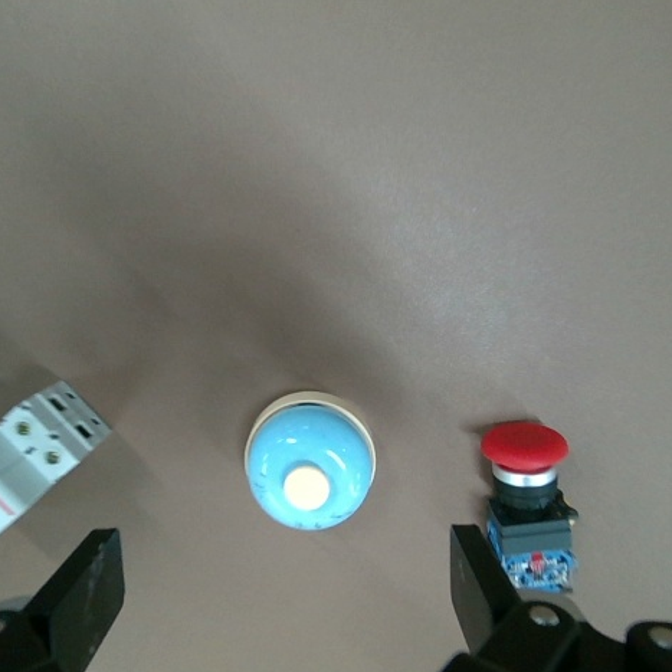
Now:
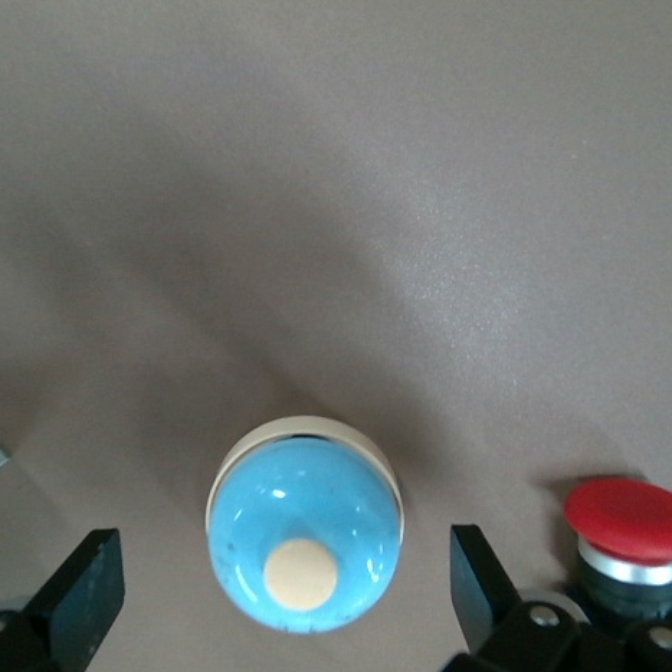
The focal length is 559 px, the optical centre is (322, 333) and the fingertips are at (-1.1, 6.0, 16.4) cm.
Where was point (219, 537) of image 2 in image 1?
[254, 471]
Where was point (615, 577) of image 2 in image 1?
[513, 484]
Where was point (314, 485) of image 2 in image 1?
[314, 435]
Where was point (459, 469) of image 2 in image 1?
[413, 422]
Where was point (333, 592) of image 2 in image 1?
[328, 499]
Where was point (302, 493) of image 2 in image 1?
[306, 440]
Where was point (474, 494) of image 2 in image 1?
[424, 438]
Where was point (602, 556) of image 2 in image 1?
[505, 472]
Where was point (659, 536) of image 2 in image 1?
[537, 454]
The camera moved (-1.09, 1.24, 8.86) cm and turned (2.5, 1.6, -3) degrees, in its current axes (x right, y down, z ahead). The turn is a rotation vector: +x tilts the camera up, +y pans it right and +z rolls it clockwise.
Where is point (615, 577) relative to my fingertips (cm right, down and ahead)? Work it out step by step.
In image 1: (513, 484)
Lens distortion: small
With the camera's turn undone = (513, 484) rotated by (-2.5, -1.6, 3) degrees = (489, 518)
Disparity in x = 489 - 615 = -126 px
Pixels from centre = 489 - 322 = 167 px
Depth = (focal length * move right - pixels from centre * move ahead) / disparity = (559 * (-1.09) - 167 * 8.86) / (-126) = (-609.31 - 1479.62) / (-126) = -2088.93 / (-126) = 16.6 cm
Right of the camera: about 8.8 cm
Down from the camera: about 7.4 cm
From the fingertips = (right, down, depth) - fingertips = (8.8, 7.4, 16.6) - (-1.1, 6.0, 16.4) = (9.9, 1.4, 0.2) cm
Between the fingers? no
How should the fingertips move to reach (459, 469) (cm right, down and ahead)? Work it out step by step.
In image 1: (413, 422)
Lens distortion: small
With the camera's turn undone = (413, 422) rotated by (-2.5, -1.6, 3) degrees = (392, 451)
Disparity in x = 392 - 459 = -67 px
Pixels from centre = 392 - 322 = 70 px
Depth = (focal length * move right - pixels from centre * move ahead) / disparity = (559 * (-1.09) - 70 * 8.86) / (-67) = (-609.31 - 620.2) / (-67) = -1229.51 / (-67) = 18.4 cm
Right of the camera = (x - centre x) * depth / focal length = (459 - 322) * 18.4 / 559 = 4.5 cm
Down from the camera = (y - centre y) * depth / focal length = (469 - 333) * 18.4 / 559 = 4.5 cm
From the fingertips = (right, down, depth) - fingertips = (4.5, 4.5, 18.4) - (-1.1, 6.0, 16.4) = (5.6, -1.5, 2.0) cm
Between the fingers? no
